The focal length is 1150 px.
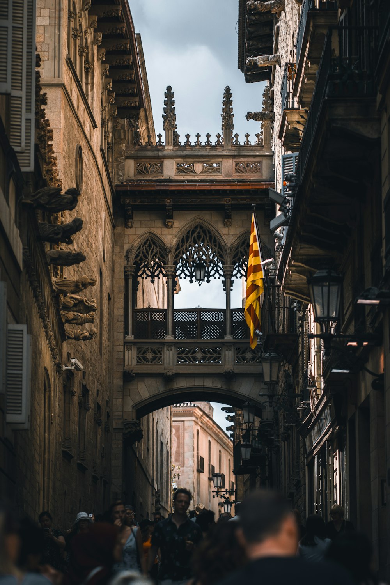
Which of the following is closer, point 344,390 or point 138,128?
point 344,390

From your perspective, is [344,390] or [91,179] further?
[91,179]

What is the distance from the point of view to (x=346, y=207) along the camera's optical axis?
15.6m

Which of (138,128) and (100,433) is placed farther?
(138,128)

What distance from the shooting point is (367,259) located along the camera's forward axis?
14.3m

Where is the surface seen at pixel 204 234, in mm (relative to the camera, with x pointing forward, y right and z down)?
(34750, 276, -1756)

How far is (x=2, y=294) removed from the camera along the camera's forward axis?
1235 centimetres

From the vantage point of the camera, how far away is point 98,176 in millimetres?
30125

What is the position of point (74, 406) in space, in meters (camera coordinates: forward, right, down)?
(24.80, -2.59, 2.44)

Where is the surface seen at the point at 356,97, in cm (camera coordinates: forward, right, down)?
(1233, 172, -208)

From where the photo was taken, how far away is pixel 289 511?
162 inches

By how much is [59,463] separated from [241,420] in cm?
3444

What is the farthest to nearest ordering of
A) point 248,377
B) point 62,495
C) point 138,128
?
1. point 138,128
2. point 248,377
3. point 62,495

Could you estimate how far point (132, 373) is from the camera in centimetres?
3334

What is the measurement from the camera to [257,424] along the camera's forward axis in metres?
49.1

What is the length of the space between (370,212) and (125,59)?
67.8 feet

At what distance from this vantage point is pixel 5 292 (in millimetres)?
12453

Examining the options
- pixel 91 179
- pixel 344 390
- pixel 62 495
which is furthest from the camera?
pixel 91 179

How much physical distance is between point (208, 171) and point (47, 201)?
19.4 metres

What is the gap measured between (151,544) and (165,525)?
0.21 meters

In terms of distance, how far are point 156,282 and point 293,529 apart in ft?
171

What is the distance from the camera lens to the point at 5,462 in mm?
13625

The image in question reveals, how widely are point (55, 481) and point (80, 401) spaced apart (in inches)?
205
